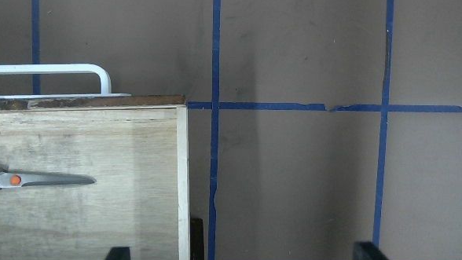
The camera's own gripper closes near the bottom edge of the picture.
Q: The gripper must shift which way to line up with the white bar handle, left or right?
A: Left.
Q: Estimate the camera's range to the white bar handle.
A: About 38.6 centimetres.
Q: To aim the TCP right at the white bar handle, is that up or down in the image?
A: Up.
